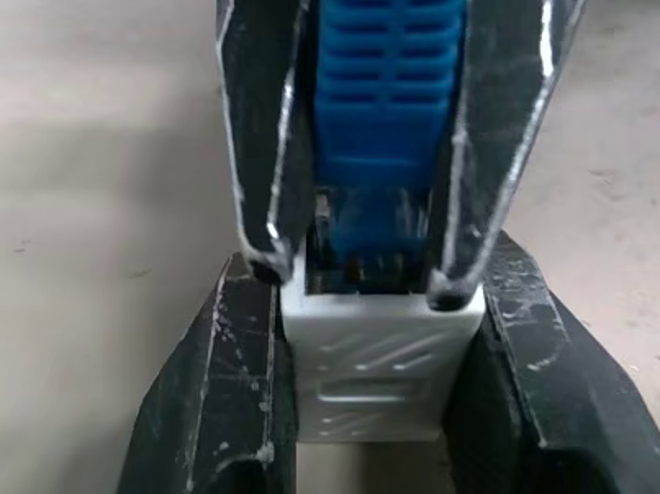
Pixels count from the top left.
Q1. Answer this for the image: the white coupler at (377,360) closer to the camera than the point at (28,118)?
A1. yes

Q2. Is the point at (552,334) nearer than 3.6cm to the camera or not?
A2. no

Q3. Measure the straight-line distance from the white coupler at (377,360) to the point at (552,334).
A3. Just about 19mm.

